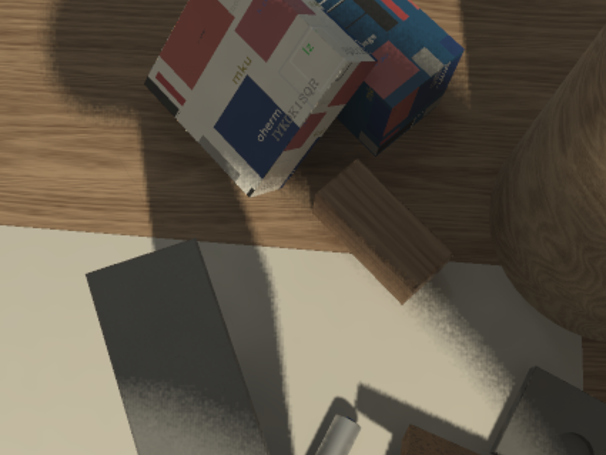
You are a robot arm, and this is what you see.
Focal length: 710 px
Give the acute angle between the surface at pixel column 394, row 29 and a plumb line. Roughly 90°
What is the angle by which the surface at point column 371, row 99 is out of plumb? Roughly 1°
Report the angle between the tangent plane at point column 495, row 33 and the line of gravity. Roughly 90°
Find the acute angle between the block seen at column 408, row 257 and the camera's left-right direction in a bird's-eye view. Roughly 47°
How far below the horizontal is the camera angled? Roughly 69°
